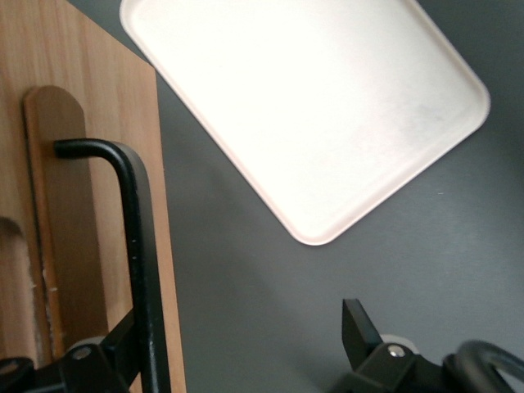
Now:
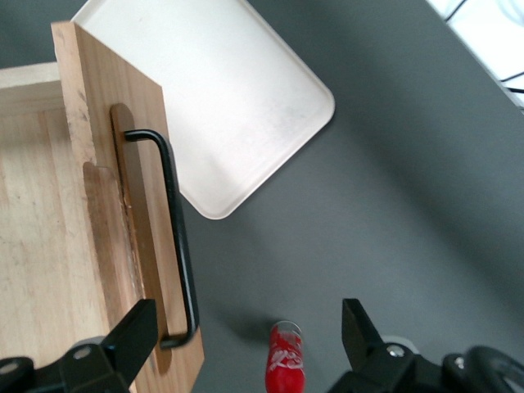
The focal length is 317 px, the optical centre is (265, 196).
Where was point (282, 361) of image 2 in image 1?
out of view
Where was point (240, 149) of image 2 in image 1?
[352, 156]
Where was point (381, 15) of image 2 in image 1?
out of view
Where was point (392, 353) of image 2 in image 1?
on the gripper
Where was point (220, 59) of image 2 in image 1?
[336, 37]
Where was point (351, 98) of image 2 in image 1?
[509, 98]
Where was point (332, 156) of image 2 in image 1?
[475, 174]
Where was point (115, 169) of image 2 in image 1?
moved
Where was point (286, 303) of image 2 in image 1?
hidden
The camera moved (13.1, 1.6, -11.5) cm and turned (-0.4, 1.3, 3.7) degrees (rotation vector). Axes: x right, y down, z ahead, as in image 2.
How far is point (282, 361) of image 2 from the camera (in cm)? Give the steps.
In image 1: out of view, so can't triangulate
Estimated depth: about 41.4 cm
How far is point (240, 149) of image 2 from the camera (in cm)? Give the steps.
In image 1: (352, 156)
Lens distortion: small
Corrected for the turn = (352, 156) rotated by (0.4, -1.3, -3.7) degrees = (342, 149)
Parallax in x = 342 - 240 = 102 px
Pixels from centre = 342 - 265 = 77 px
Depth = (focal length * move right - pixels from centre * move ahead) / parallax = (317 * 13.1 - 77 * (-11.5)) / 102 = (4152.7 - (-885.5)) / 102 = 5038.2 / 102 = 49.4 cm
